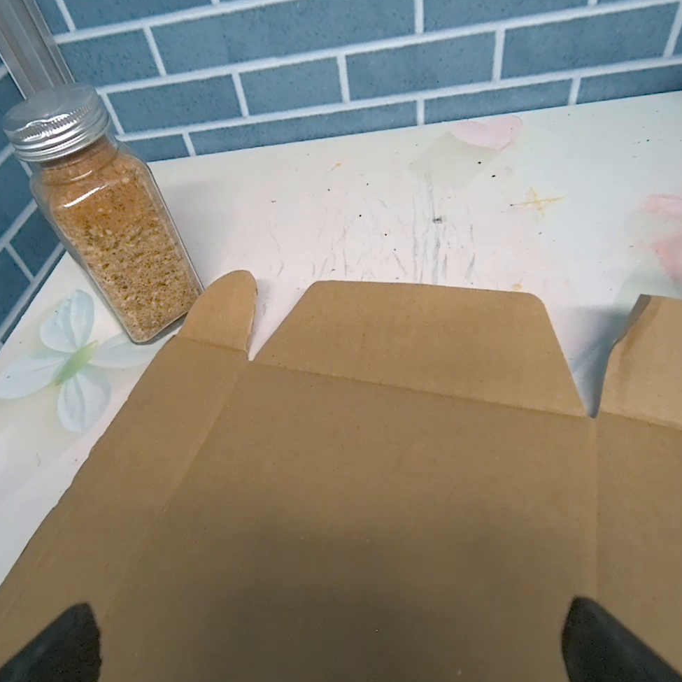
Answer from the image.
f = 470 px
If this photo were rotated a quarter turn clockwise, which part would the spice jar end up in, bottom or top?
Top
Suppose two grippers wait at opposite side edges of the image. Which one, right or left, has the shorter reach to the lid?
Left
